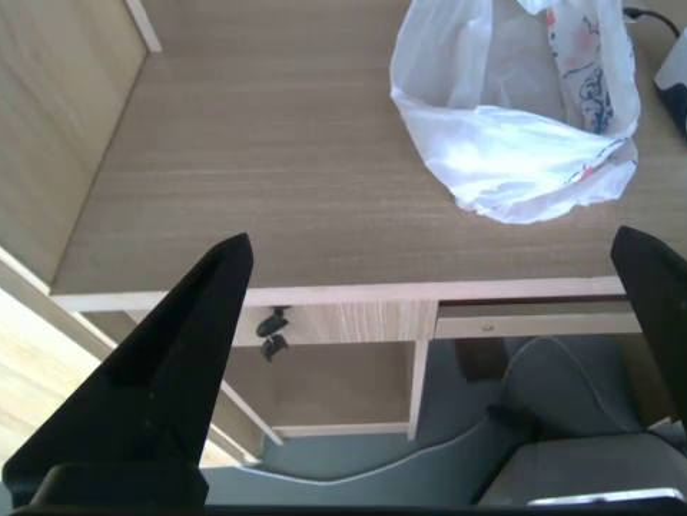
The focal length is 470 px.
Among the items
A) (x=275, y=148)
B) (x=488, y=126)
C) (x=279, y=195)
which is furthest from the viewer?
(x=275, y=148)

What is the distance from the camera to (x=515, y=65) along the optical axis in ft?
1.68

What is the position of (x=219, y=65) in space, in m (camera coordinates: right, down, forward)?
(-0.140, -0.221, 0.564)

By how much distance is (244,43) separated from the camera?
58.7cm

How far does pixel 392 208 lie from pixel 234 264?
318mm

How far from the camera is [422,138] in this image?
0.41 metres

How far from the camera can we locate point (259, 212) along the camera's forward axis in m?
0.43

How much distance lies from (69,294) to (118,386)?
368mm

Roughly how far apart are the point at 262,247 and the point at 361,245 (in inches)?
3.30

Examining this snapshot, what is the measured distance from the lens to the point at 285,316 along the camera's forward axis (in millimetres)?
447

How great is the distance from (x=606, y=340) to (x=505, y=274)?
856 mm

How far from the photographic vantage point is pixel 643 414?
939 millimetres

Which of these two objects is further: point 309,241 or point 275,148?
point 275,148

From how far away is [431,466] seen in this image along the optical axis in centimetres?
95.2

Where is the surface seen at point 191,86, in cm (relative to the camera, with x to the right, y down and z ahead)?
(-16.6, -18.8, 54.4)

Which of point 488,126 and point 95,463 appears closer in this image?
point 95,463

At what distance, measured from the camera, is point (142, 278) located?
0.40 m
